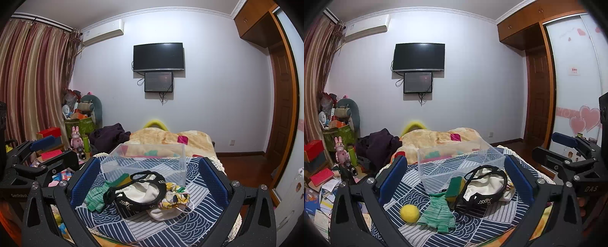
Operator: Depth check: which is nearer the camera, the yellow ball @ (409, 212) or the door @ (539, 97)?
Robot: The yellow ball.
Operator: How do the green cloth @ (438, 213) and the spot at (544, 122) compare, which is closer to the camera?
Robot: The green cloth @ (438, 213).
Operator: What distance separates the spot at (517, 202) from the camera? Round it.
Robot: 22 cm.
Operator: Depth of the spot at (357, 116) from the viewer? Round it.
Robot: 123 cm.
Operator: How far off is the spot at (461, 44) from whoever took this picture? Round it.
Robot: 157 cm.
Operator: quick q: the spot at (394, 79) farther from cam than the spot at (444, 120)? Return a boolean.
Robot: False
Operator: I want to know how far the spot at (459, 67) is from the camera. Round it.
Robot: 165 cm.
